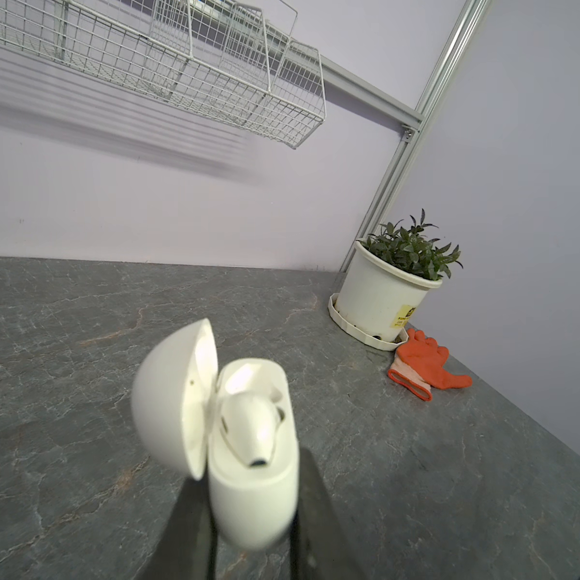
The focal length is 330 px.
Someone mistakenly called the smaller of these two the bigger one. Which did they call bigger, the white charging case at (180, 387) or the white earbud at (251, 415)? the white earbud
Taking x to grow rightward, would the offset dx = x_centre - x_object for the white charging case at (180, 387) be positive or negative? positive
